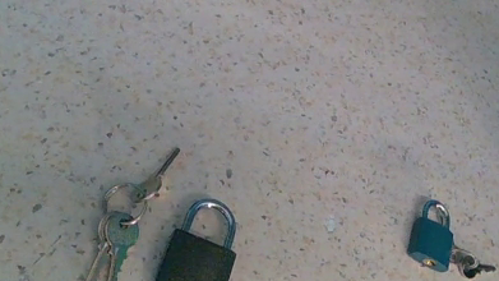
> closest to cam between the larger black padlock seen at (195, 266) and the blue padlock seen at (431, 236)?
the larger black padlock
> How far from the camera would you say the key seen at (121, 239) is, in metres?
0.223 m
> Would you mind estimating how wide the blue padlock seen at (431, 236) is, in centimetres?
2.6 cm
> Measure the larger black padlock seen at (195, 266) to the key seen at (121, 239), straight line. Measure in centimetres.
3.5 cm
